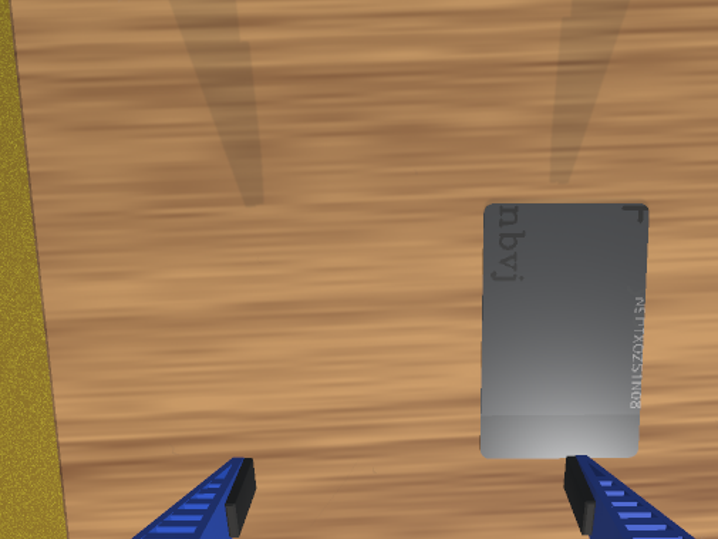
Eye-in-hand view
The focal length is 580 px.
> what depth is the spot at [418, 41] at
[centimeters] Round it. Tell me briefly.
Close to 18 centimetres.
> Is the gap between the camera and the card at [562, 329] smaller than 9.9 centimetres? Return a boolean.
false
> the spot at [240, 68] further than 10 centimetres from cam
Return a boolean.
true
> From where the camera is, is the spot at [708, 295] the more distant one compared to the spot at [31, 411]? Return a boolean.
false
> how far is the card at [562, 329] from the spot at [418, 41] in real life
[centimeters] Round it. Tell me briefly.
Around 10 centimetres.
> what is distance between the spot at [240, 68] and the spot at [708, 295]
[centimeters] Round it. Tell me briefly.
Roughly 17 centimetres.
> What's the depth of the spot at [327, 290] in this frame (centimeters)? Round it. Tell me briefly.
Maybe 19 centimetres.
